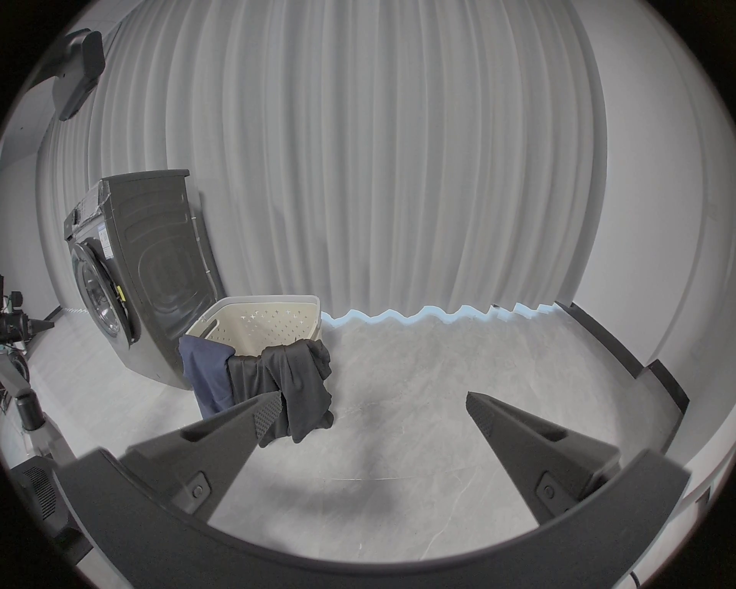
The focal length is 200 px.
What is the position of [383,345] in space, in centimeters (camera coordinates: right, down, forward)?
(6.9, 24.0, 92.7)

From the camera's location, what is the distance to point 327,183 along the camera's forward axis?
0.74 m

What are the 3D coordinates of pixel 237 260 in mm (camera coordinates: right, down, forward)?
(-705, -185, 958)

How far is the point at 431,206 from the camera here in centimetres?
80.8

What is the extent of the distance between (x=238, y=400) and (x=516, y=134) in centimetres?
142.8

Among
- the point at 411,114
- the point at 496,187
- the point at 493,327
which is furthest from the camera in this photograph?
the point at 493,327

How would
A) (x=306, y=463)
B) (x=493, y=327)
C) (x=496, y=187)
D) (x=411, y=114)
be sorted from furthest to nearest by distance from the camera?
(x=493, y=327) → (x=496, y=187) → (x=411, y=114) → (x=306, y=463)

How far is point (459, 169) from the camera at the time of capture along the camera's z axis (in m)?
0.74

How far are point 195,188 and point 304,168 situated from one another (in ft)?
1.76

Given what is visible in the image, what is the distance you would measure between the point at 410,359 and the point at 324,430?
45.9 cm

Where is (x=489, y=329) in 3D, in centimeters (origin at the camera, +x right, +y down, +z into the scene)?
(67.0, 19.5, 100.1)

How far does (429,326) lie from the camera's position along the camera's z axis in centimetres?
104.8

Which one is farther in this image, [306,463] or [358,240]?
[358,240]

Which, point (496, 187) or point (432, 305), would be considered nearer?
point (496, 187)

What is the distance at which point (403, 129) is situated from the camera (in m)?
0.66

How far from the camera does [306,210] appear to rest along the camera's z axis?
852 mm

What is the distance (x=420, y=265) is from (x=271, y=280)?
0.78 m

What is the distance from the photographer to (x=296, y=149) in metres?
0.70

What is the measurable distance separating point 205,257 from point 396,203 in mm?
909

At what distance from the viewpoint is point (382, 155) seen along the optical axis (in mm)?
705

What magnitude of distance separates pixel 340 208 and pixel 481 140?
0.68m

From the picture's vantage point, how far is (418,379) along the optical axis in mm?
743
